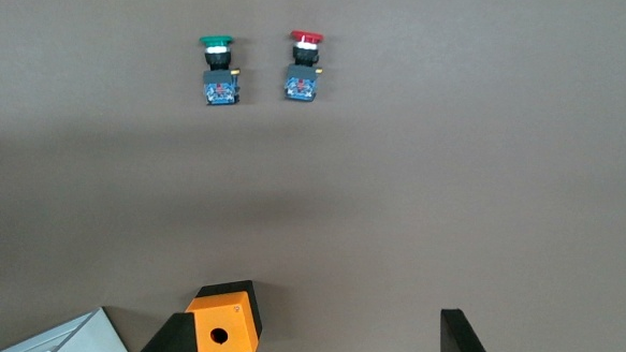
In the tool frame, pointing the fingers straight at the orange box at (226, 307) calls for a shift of 133 millimetres to the left and 150 millimetres down.
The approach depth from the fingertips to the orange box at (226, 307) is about 327 millimetres.
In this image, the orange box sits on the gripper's left.
